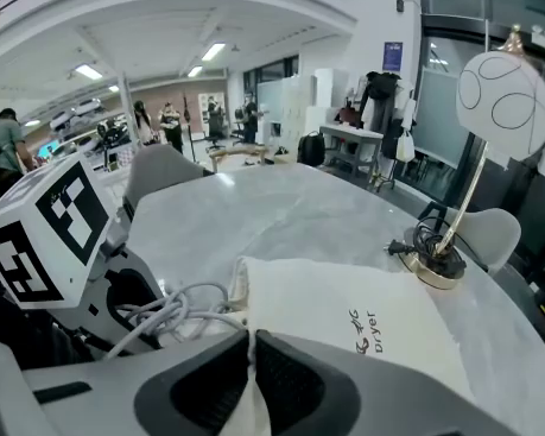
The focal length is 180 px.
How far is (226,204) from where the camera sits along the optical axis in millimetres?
442

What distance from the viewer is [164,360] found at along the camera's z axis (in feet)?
0.183

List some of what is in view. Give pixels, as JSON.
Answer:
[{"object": "lamp", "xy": [439, 263]}]

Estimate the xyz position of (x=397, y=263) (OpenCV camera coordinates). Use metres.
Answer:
(0.234, 0.077, 0.297)

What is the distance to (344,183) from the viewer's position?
59.2 centimetres

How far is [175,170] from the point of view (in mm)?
929

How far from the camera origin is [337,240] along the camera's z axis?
0.342 m

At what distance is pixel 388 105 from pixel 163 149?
2572 mm

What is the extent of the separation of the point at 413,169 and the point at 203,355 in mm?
3609

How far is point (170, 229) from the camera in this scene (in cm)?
35.1

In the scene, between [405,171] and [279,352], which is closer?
[279,352]

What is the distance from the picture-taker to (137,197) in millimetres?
777

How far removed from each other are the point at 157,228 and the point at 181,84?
5383 mm

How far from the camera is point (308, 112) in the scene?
3.054 meters

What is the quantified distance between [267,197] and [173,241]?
26.1 centimetres

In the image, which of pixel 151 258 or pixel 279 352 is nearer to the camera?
pixel 279 352

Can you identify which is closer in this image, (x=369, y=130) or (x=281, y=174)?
(x=281, y=174)

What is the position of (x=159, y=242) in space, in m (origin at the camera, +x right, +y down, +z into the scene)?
(-0.224, 0.045, 0.315)
